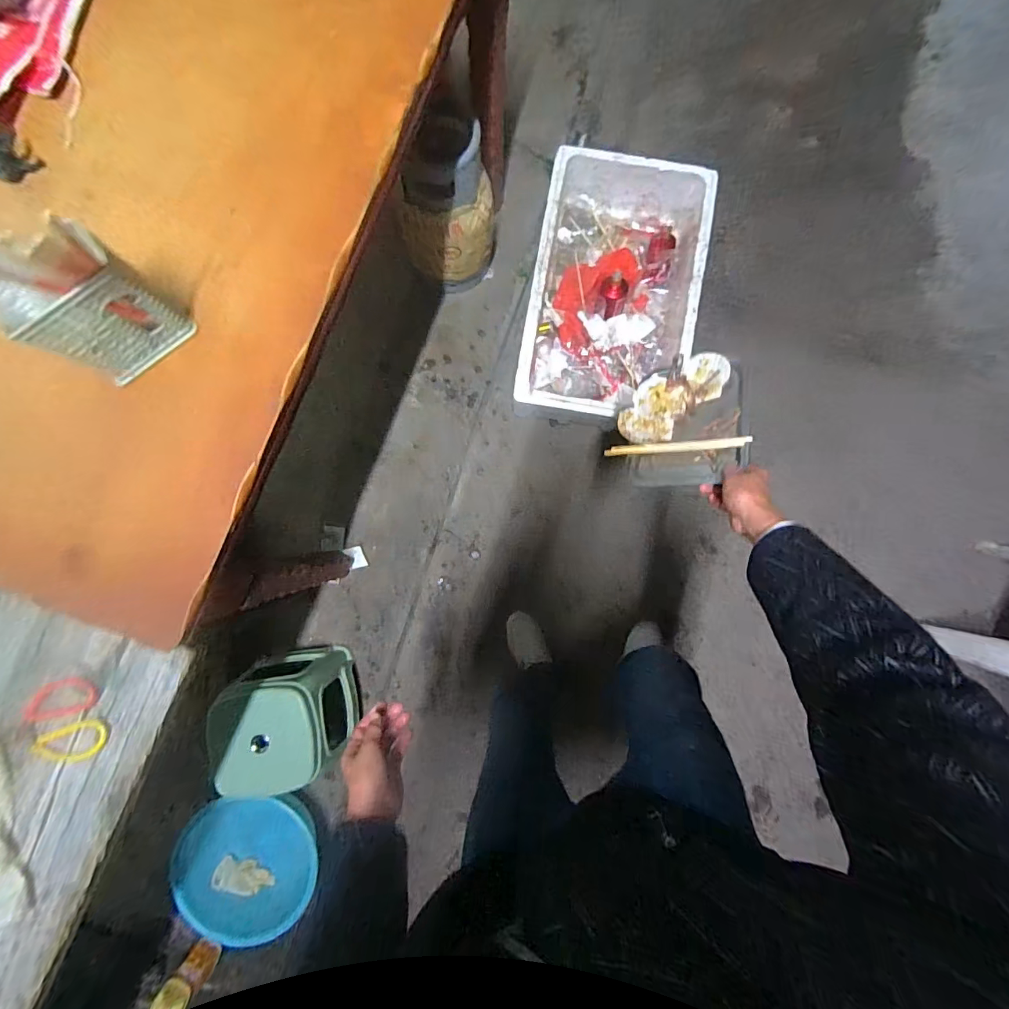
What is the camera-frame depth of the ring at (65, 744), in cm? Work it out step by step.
Opposite edges: (35, 753), (110, 727)
True size parallel to the image plane ≈ 11.1 cm
Apparent size = √((110 − 35)² + (753 − 727)²) = 79 px
Focal length ≈ 460 px
Distance = focal length × true size / apparent size = 460 × 11.1 / 79 = 64.6 cm
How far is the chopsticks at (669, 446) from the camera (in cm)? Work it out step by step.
Opposite edges: (603, 453), (751, 442)
True size parallel to the image plane ≈ 24.9 cm
Apparent size = √((751 − 603)² + (453 − 442)²) = 148 px
Distance = focal length × true size / apparent size = 460 × 24.9 / 148 = 77.4 cm
